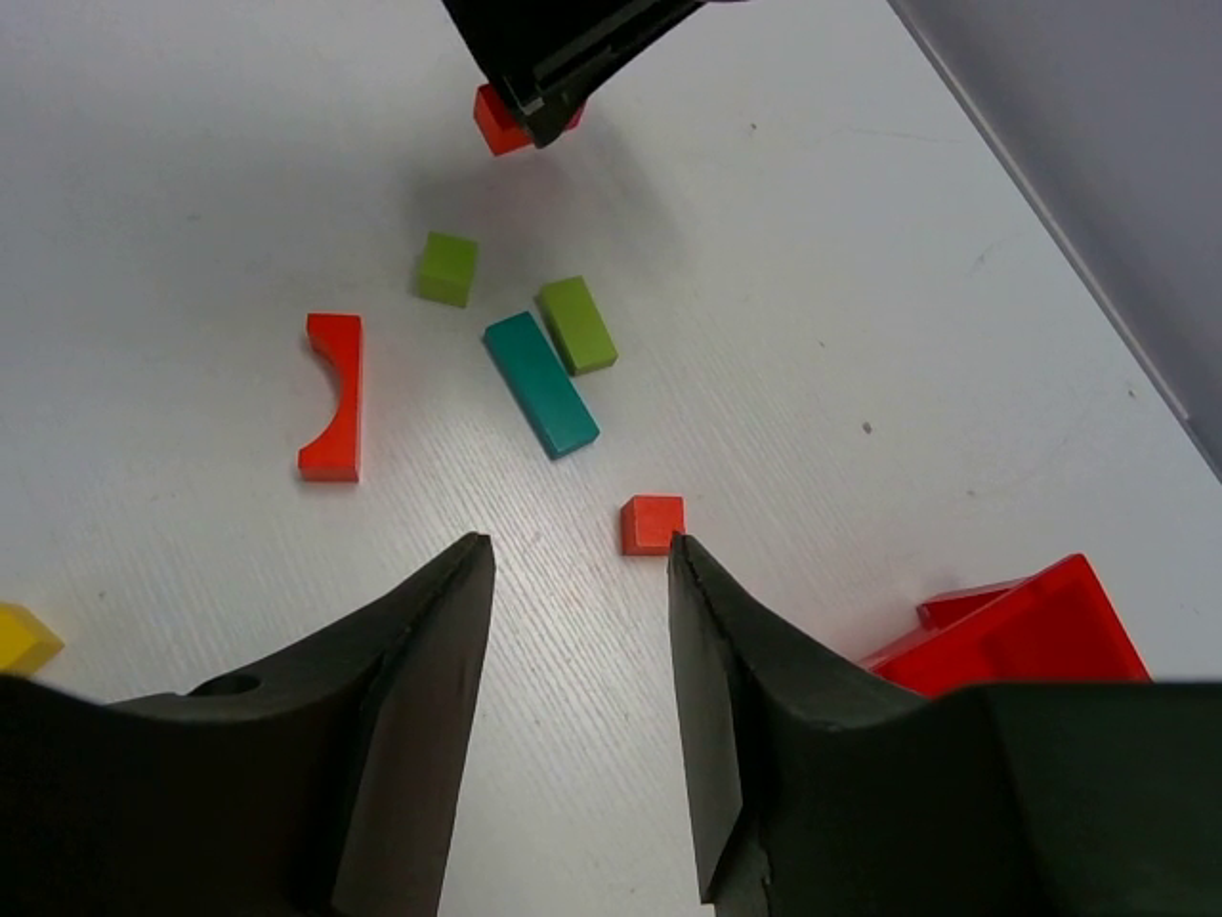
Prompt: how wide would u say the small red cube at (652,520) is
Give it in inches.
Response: 1.2

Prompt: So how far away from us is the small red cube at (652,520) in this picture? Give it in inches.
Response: 14.1

